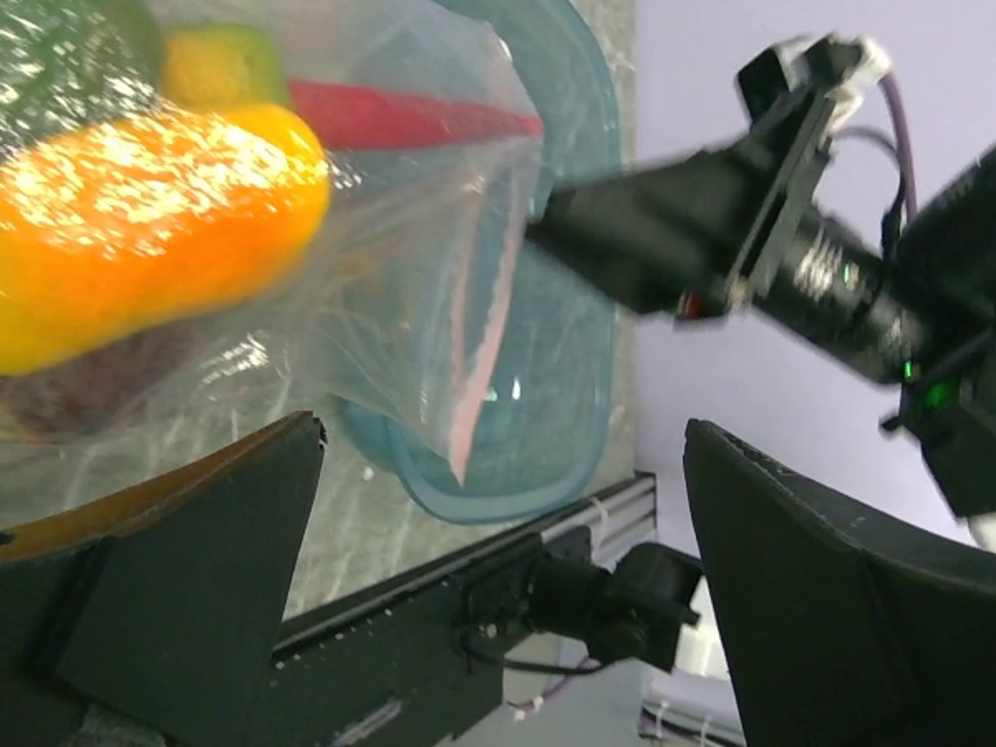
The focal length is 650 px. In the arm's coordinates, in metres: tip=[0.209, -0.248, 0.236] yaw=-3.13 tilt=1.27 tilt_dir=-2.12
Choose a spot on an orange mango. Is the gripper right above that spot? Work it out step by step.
Orange mango: at (151, 226)
Going straight down, the gripper lands at: (46, 408)
Error right in the picture ≈ -0.027 m (measured parallel to the ground, though from here the point appears right of the landing spot)
Error up in the picture ≈ 0.053 m
Picture right, in the arm's axes = (cos(yaw), sin(yaw)) = (cos(-3.13), sin(-3.13)) = (-1.000, -0.012)
Picture up, in the arm's axes = (-sin(yaw), cos(yaw)) = (0.012, -1.000)
Move = error right × picture right + error up × picture up = -0.027 × (-1.000, -0.012) + 0.053 × (0.012, -1.000) = (0.028, -0.053) m
Target = tip + move = (0.209, -0.248) + (0.028, -0.053) = (0.237, -0.301) m
Length of the move = √(0.028² + (-0.053)²) = 0.060 m
Lined up (within 0.02 m)? 0.060 ≥ 0.02, so no
